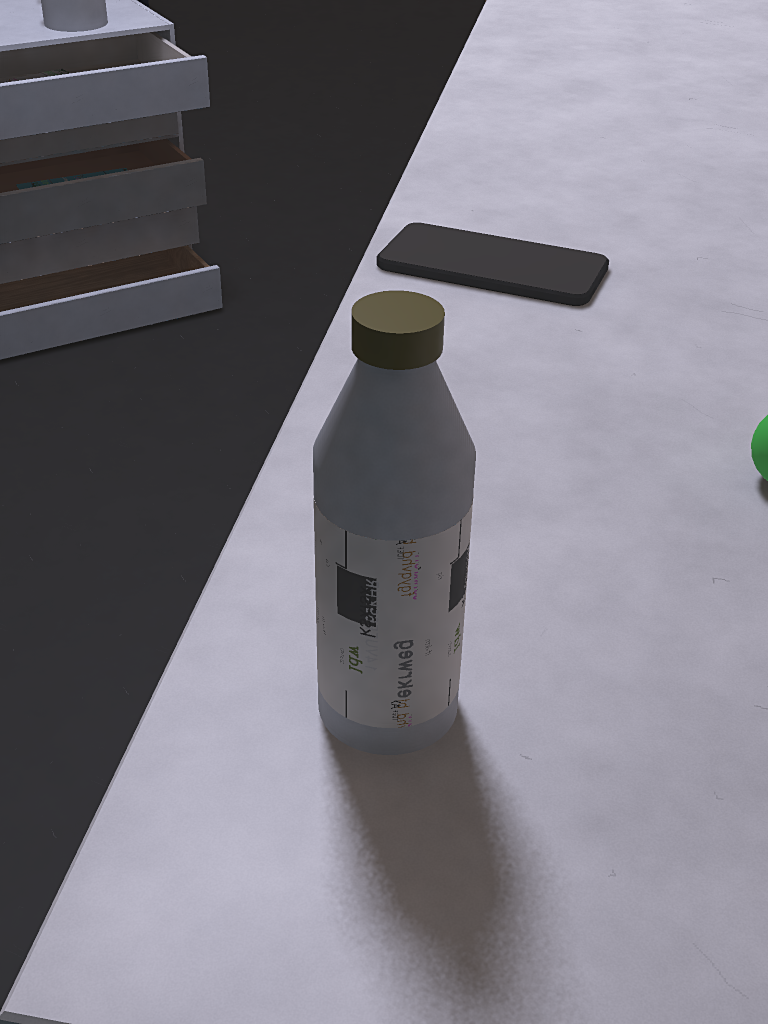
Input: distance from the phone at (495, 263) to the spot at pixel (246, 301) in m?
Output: 1.393
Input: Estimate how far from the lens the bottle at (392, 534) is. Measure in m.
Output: 0.406
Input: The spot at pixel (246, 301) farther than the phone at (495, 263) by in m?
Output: 1.340
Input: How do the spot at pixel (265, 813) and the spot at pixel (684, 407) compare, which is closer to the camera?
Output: spot at pixel (265, 813)
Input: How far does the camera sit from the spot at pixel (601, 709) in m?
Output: 0.492
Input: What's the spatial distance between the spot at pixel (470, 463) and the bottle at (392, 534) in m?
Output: 0.036
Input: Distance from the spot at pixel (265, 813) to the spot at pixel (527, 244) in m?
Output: 0.513
